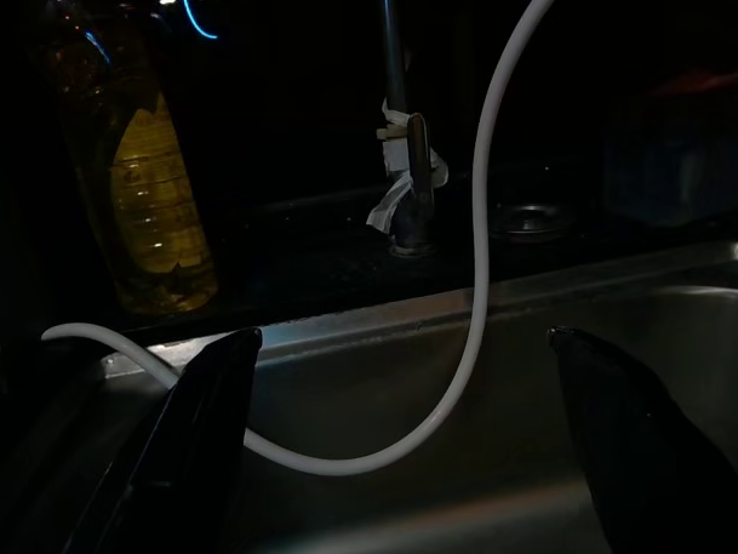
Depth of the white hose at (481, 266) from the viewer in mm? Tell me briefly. 371 mm.
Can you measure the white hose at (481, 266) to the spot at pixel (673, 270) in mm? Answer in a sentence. It comes to 168 mm.
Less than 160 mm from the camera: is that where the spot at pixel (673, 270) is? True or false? False
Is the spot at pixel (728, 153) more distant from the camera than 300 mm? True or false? True
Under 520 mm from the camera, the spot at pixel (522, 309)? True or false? True
